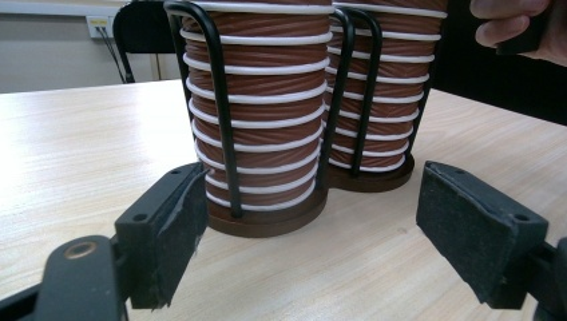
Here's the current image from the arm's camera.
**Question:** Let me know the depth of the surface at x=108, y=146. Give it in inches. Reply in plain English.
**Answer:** The surface at x=108, y=146 sits 10.9 inches from the camera.

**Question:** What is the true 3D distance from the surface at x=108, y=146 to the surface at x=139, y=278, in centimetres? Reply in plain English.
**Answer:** The surface at x=139, y=278 lies at a distance from the surface at x=108, y=146 of about 25.5 centimetres.

